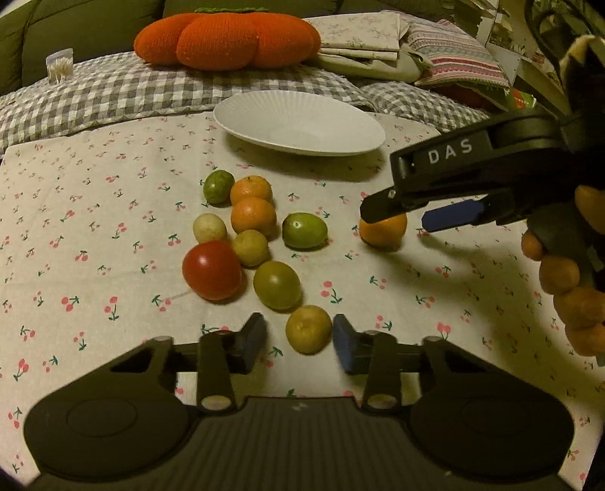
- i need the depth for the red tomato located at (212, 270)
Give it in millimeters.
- 162 mm
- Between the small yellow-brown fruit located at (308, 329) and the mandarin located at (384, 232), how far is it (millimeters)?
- 105 mm
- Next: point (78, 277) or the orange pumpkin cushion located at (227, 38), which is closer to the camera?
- Point (78, 277)
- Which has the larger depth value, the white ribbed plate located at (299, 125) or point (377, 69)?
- Point (377, 69)
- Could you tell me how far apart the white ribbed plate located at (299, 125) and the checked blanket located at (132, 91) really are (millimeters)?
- 272 mm
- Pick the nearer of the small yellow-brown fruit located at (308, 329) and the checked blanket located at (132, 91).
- The small yellow-brown fruit
